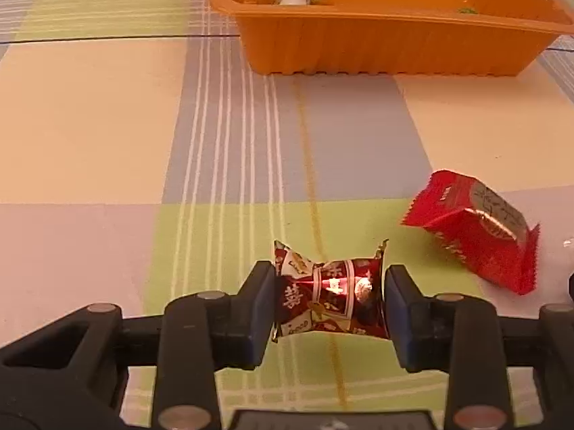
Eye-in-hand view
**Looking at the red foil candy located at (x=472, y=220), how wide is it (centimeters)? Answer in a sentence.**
The red foil candy located at (x=472, y=220) is approximately 3.4 centimeters in width.

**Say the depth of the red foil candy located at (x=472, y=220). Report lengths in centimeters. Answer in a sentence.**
In this image, the depth of the red foil candy located at (x=472, y=220) is roughly 21.1 centimeters.

